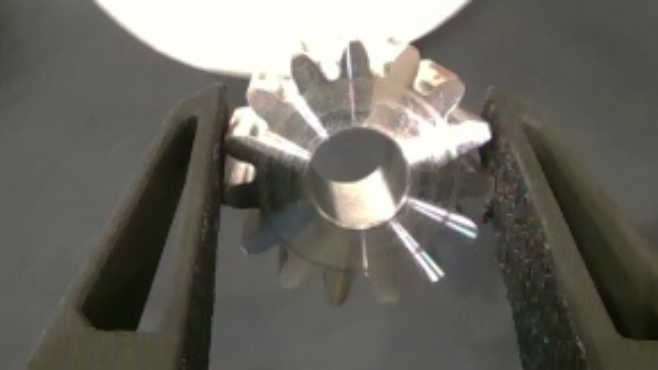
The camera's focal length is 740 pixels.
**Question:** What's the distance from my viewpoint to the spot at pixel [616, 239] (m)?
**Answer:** It's about 0.094 m away.

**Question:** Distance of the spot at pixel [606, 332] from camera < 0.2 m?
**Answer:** Yep.

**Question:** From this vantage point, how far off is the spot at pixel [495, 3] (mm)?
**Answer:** Depth: 220 mm.

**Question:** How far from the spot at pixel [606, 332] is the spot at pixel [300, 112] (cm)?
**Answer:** I get 5.1 cm.

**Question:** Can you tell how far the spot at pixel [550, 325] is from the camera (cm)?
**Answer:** Around 9.3 cm.

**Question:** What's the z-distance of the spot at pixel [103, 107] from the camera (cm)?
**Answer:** It's 21.4 cm away.

